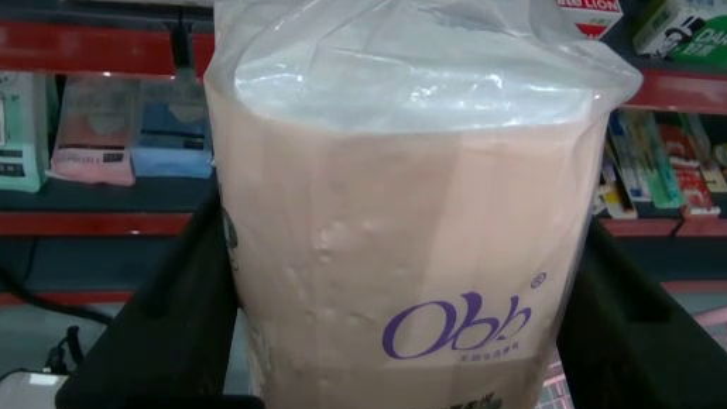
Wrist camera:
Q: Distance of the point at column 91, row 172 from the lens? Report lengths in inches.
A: roughly 27.4 inches
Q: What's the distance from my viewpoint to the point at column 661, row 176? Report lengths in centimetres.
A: roughly 94.8 centimetres
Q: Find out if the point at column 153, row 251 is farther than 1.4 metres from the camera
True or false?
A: false
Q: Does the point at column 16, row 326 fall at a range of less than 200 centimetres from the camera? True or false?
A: true
